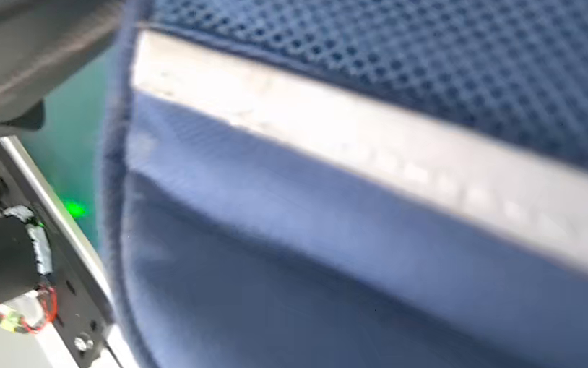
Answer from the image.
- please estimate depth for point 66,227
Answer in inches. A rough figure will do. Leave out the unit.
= 14
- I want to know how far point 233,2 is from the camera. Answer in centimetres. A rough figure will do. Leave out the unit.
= 7
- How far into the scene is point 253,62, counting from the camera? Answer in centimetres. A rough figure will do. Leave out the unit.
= 7
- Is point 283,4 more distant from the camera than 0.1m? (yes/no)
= no
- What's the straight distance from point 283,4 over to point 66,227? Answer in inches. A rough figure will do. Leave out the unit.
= 14
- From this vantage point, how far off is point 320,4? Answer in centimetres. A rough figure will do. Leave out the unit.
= 6
